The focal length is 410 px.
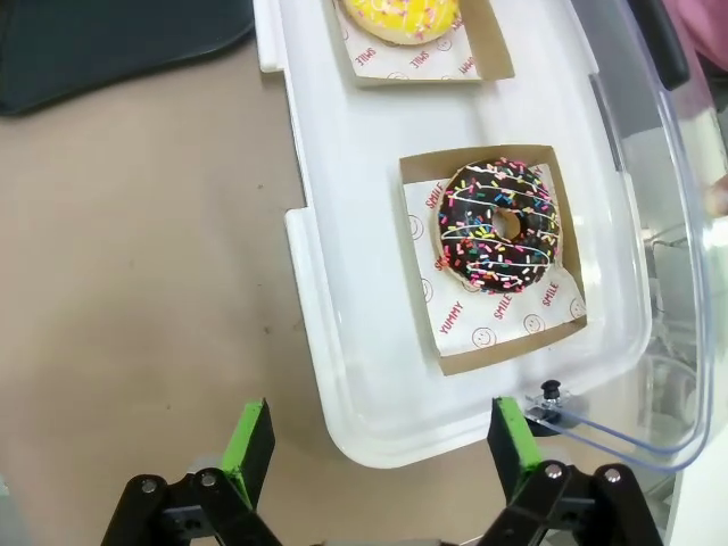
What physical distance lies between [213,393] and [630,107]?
1.356 feet

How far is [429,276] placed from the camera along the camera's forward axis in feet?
0.909

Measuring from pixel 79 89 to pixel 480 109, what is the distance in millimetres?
309

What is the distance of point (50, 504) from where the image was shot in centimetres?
21.3

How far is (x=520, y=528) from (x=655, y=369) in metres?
0.347

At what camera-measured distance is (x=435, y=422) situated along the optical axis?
269 mm

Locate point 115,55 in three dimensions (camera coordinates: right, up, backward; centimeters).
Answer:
(-18.8, 17.1, -23.4)

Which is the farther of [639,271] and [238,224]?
[639,271]

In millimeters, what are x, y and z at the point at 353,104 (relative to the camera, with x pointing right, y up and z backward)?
(-8, 125, -269)

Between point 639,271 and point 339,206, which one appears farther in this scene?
point 639,271

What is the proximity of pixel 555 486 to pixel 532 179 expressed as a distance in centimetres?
22.8

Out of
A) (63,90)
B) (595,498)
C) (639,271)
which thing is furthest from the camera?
(639,271)

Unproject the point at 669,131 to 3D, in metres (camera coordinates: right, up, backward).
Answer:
(0.126, 0.062, -0.127)

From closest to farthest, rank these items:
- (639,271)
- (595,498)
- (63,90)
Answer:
(595,498), (63,90), (639,271)

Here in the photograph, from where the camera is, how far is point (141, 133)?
24.0 centimetres

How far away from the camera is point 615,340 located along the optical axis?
1.050 ft

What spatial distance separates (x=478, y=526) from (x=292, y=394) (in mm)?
196

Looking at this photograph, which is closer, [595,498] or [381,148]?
[595,498]

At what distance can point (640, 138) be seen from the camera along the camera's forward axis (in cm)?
29.3

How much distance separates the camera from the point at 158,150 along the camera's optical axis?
243mm

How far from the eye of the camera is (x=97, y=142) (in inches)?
9.14

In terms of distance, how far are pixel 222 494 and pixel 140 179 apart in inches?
8.94

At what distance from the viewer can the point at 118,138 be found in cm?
23.6
